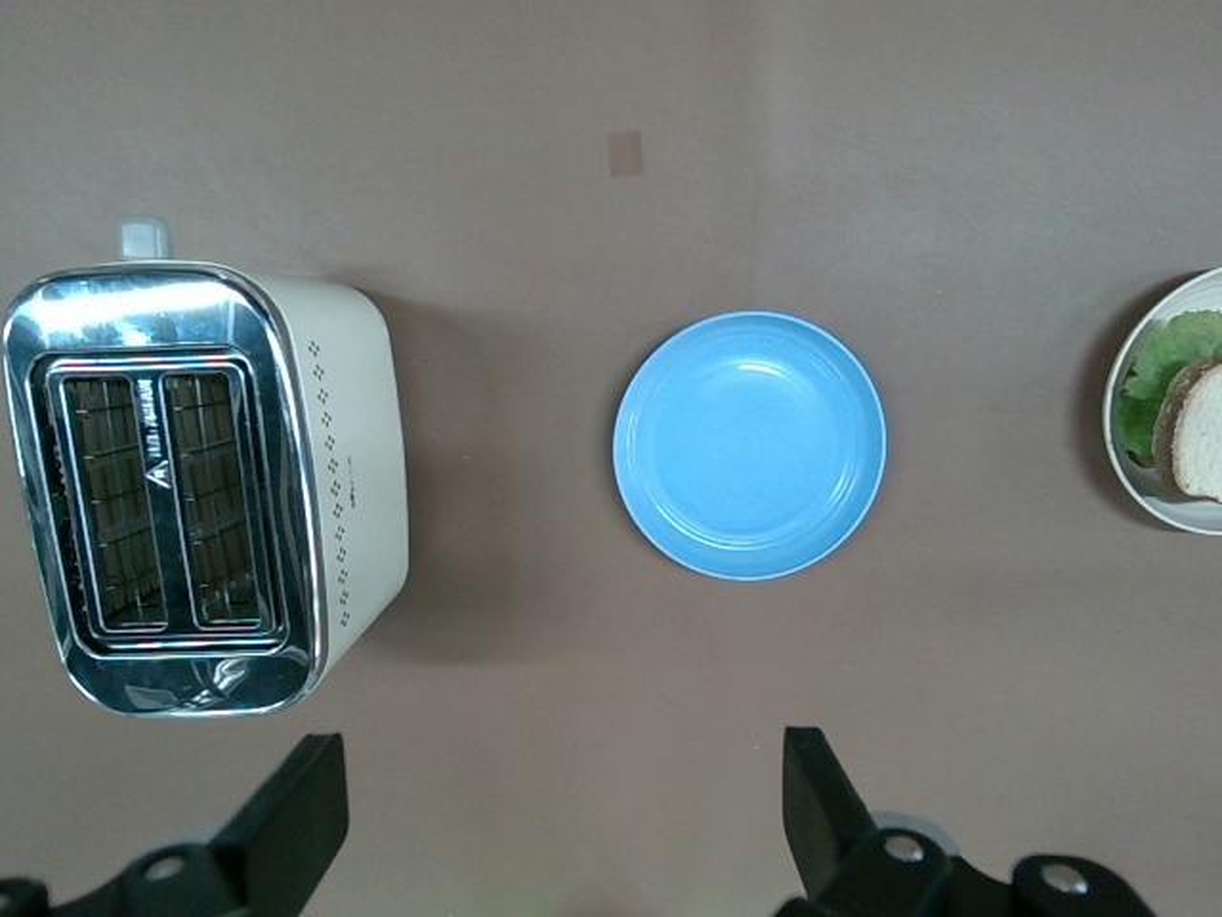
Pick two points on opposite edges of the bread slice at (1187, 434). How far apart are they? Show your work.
Real size ~ 8.8 cm
Edge pixels: (1187, 365), (1187, 493)
Size in pixels = 493 - 365 = 128 px
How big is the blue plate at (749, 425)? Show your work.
Real size ~ 19.8 cm
Edge pixels: (613, 446), (884, 446)
Size in pixels = 884 - 613 = 271 px
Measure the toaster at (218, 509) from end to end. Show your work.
Real size ~ 24.3 cm
Edge pixels: (183, 263), (248, 713)
Size in pixels = sqrt((248 - 183)**2 + (713 - 263)**2) = 455 px
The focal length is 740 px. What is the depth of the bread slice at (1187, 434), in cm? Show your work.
Distance from the camera = focal length * real size / size in pixels = 740 * 8.8 / 128 = 50.9 cm
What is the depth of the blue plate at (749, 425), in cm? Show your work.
Distance from the camera = focal length * real size / size in pixels = 740 * 19.8 / 271 = 54.1 cm
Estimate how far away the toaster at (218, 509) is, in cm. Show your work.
Distance from the camera = focal length * real size / size in pixels = 740 * 24.3 / 455 = 39.5 cm
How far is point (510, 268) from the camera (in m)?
0.539
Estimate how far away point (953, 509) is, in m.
0.568
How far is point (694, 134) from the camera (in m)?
0.521
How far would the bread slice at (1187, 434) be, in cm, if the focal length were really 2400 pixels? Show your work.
Distance from the camera = focal length * real size / size in pixels = 2400 * 8.8 / 128 = 165.0 cm
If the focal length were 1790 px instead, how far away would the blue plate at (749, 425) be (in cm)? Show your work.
Distance from the camera = focal length * real size / size in pixels = 1790 * 19.8 / 271 = 130.8 cm
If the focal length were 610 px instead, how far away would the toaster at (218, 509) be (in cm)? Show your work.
Distance from the camera = focal length * real size / size in pixels = 610 * 24.3 / 455 = 32.6 cm
